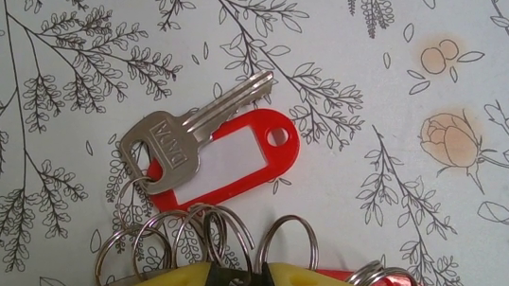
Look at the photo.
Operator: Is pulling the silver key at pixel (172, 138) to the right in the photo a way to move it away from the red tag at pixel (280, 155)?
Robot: no
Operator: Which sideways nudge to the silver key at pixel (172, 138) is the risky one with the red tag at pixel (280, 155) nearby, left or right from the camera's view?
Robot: right
